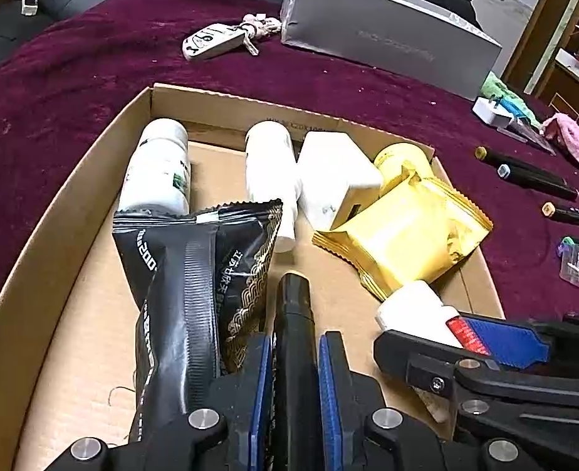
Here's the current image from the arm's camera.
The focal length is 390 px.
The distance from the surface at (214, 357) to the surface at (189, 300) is 2.0 centimeters.
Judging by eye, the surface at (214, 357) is 10.8 centimeters from the camera.
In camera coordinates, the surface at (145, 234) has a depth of 13.9 centimeters.
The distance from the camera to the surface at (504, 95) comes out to 51.4 centimeters.
